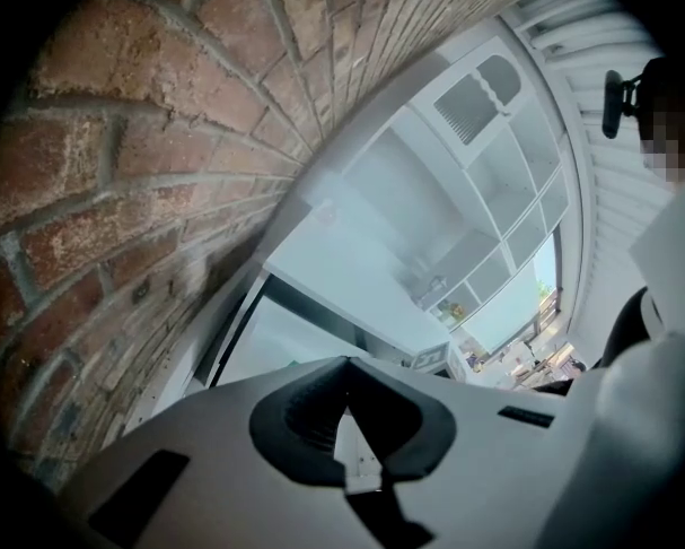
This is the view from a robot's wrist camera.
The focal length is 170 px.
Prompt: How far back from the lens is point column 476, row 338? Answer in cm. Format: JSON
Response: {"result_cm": 198.4}

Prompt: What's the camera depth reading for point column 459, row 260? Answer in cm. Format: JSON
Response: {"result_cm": 77.3}

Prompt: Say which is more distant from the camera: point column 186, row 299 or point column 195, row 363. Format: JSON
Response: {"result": "point column 195, row 363"}

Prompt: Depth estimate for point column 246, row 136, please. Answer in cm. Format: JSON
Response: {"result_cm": 17.7}

